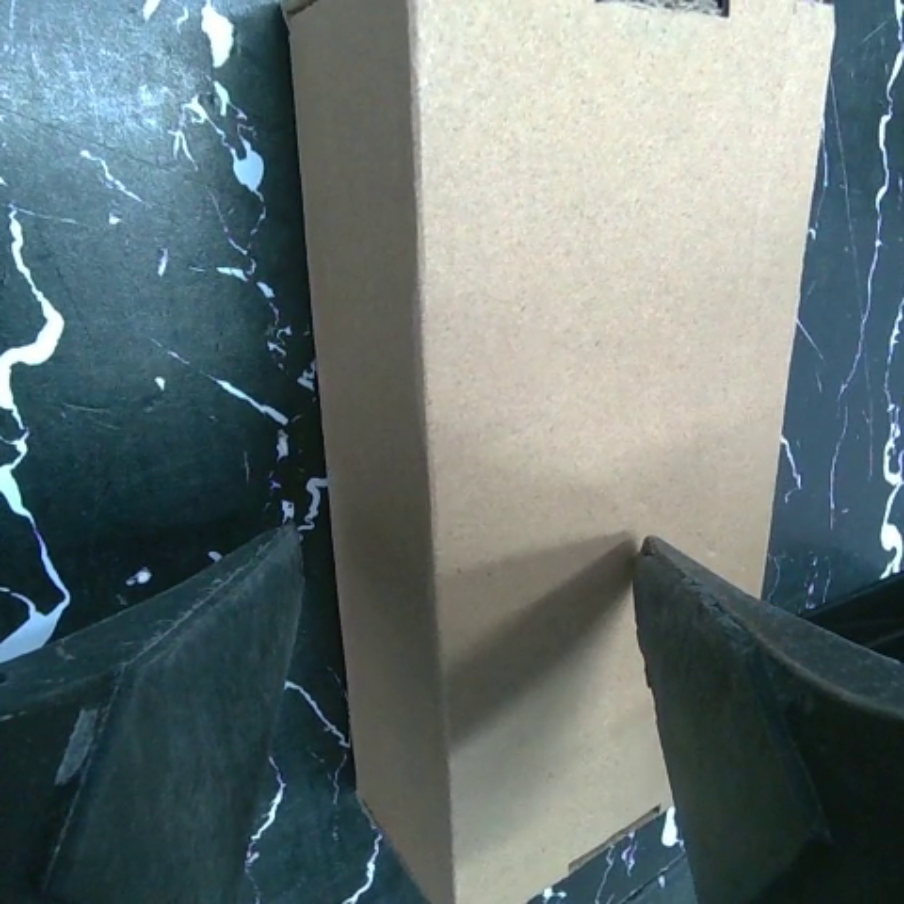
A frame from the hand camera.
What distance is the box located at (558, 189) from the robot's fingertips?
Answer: About 71 mm.
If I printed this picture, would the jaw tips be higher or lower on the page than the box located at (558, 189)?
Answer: Lower.
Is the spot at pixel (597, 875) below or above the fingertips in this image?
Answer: Below.
